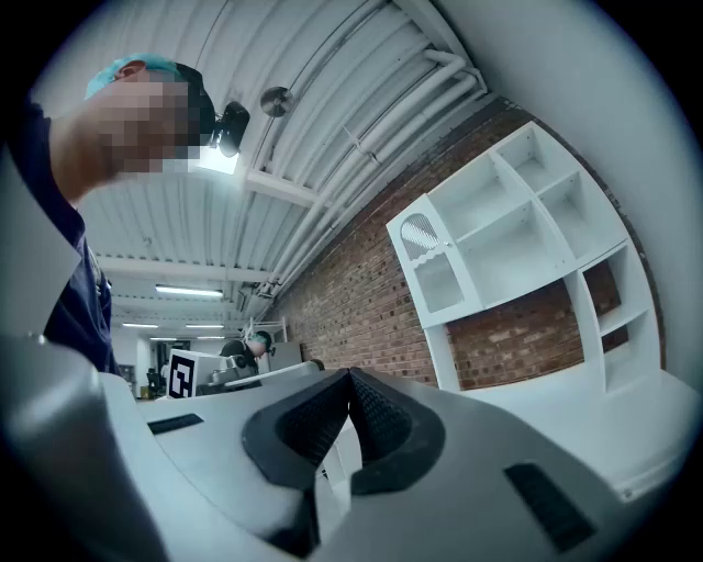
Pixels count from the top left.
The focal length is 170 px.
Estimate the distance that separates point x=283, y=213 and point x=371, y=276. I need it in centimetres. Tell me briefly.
From point x=283, y=213 to point x=371, y=276 it is 135.9 cm.

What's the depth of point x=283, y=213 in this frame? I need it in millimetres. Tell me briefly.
Point x=283, y=213 appears at a camera distance of 1877 mm.

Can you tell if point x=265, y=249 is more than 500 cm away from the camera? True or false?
false

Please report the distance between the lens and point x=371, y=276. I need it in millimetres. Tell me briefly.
The depth of point x=371, y=276 is 1476 mm.

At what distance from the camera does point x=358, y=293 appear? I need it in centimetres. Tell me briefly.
The depth of point x=358, y=293 is 159.2 cm.

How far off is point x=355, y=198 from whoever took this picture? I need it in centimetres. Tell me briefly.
In this image, the depth of point x=355, y=198 is roughly 148.8 cm.

